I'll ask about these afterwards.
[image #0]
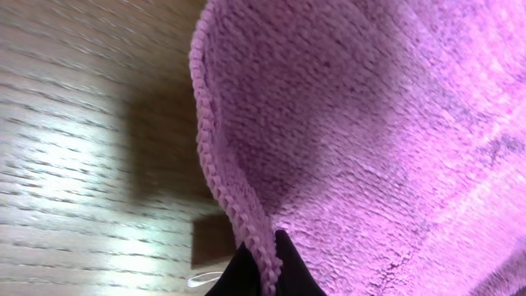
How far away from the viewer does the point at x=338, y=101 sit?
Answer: 10.3 cm.
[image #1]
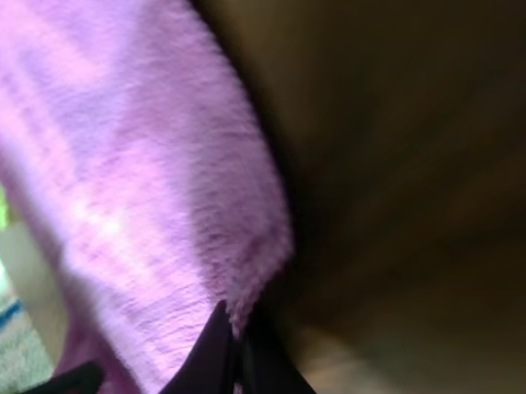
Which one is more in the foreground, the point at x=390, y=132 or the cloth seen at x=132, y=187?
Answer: The point at x=390, y=132.
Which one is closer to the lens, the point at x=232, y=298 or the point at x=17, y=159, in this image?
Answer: The point at x=232, y=298.
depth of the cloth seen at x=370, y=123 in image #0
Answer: 11.2 cm.
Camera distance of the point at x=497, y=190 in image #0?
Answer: 15.6 cm.
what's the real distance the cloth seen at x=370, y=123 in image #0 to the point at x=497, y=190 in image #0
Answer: 10.9 cm.
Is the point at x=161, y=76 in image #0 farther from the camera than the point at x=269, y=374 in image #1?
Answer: Yes.
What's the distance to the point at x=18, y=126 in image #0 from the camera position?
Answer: 7.6 cm.
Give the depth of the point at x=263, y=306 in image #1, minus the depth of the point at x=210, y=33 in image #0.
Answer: 2.1 cm.
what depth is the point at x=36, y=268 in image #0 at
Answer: 9.0 cm.
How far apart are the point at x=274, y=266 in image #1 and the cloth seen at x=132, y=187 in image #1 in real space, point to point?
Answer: 6.6 cm.
